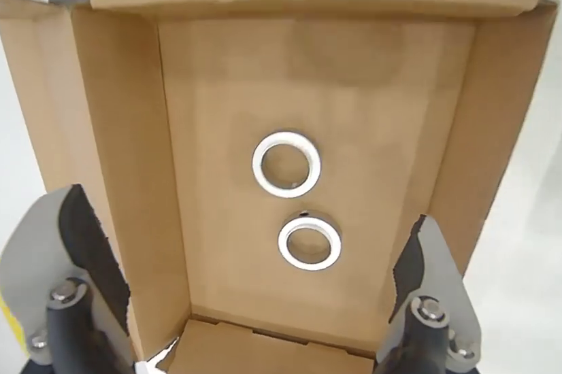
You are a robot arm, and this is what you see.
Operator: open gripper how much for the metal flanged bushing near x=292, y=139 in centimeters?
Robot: 5 cm.
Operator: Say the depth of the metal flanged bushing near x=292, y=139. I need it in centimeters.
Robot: 22 cm.
